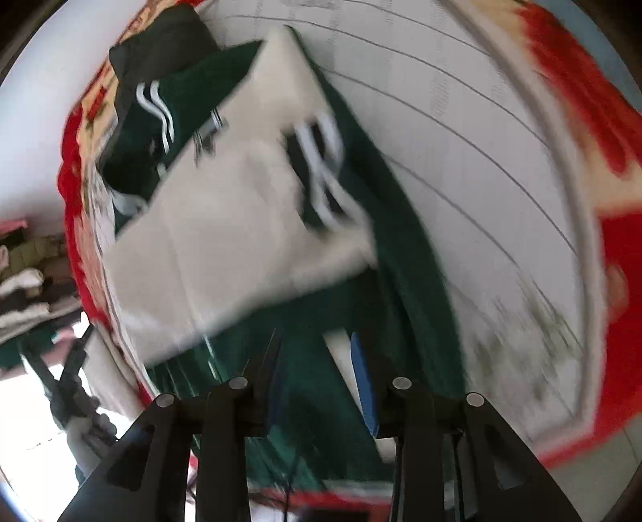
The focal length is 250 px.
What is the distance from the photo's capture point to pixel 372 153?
0.643 ft

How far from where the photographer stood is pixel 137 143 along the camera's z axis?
253 mm

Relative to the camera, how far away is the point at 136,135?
0.796 ft

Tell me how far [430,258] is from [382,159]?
95mm

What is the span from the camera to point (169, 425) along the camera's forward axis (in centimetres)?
5.4

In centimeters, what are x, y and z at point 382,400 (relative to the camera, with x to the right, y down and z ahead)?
(2.2, 4.1, 7.2)

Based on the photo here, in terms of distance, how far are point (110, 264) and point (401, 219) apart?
1.377 feet

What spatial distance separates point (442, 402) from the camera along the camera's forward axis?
2.67 inches

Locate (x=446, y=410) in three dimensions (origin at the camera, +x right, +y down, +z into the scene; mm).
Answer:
(42, 44, 65)

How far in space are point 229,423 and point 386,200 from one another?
19.3 cm

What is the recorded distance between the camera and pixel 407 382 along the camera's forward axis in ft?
0.25

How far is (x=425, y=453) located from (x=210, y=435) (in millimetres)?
57

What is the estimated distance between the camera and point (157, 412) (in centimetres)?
5.8

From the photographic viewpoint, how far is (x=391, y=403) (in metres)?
0.07
